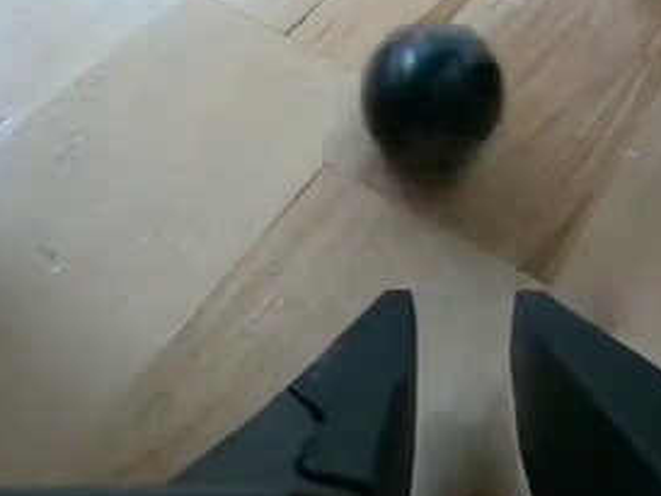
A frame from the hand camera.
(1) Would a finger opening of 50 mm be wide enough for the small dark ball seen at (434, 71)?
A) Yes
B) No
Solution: A
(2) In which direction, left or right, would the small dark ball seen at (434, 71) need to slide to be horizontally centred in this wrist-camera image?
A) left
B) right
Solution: A
